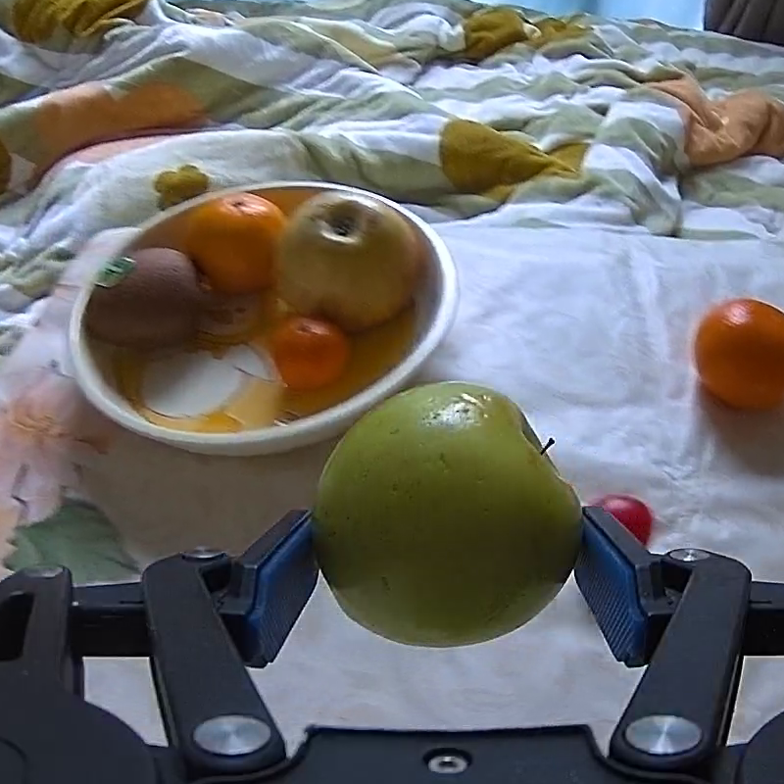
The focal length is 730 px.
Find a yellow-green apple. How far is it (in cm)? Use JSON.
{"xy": [350, 272], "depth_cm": 33.4}
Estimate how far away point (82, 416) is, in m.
0.330
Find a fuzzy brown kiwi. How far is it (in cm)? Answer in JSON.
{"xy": [144, 302], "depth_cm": 32.9}
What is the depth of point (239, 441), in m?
0.281
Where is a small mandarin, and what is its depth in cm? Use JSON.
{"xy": [306, 351], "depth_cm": 32.1}
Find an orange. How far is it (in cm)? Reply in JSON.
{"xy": [237, 238], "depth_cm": 36.1}
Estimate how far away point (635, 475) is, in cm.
31.0
